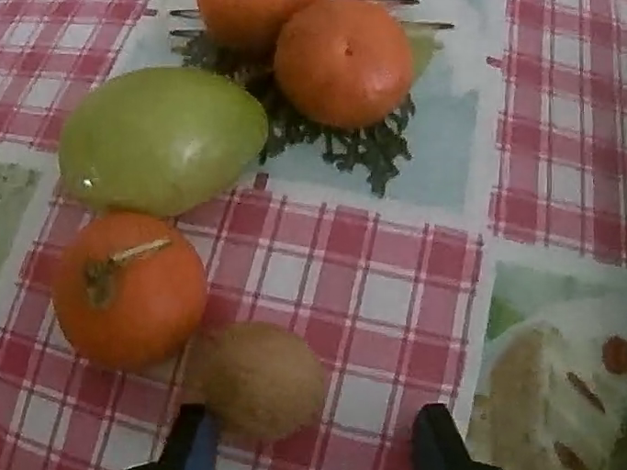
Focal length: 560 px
1. From the camera's view, to reach the small round brown fruit located at <263, 379>, which way must the green mango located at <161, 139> travel horizontally?
right
2. Is the small round brown fruit located at <263, 379> less than 0.041 m wide?
yes
